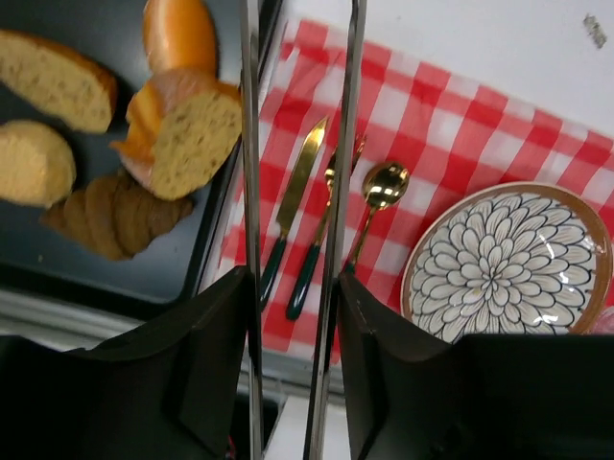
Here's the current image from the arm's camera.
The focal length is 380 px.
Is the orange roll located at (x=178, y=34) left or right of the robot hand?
left
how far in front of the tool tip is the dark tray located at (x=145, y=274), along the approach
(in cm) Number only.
11
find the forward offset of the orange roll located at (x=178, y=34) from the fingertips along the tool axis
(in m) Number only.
0.19
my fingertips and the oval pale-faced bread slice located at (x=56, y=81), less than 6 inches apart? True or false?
False
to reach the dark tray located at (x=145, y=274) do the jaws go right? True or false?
False
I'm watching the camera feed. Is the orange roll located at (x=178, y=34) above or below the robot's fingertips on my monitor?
Above
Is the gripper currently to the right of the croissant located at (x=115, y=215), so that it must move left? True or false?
True
